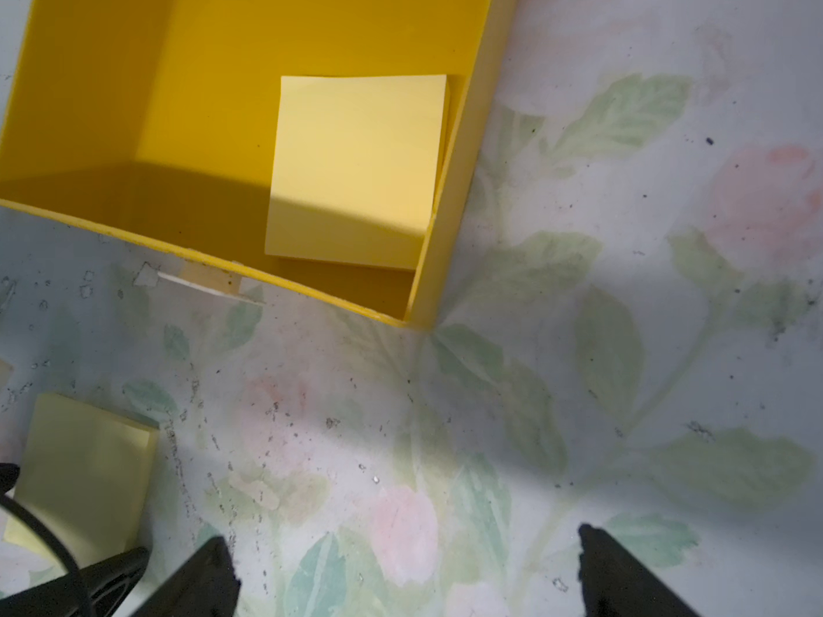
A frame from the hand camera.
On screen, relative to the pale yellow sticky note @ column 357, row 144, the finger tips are lower.
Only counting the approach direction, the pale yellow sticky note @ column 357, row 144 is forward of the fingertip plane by 0.128 metres.
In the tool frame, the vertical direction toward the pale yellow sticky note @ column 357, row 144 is up.
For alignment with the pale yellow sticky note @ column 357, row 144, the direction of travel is left.
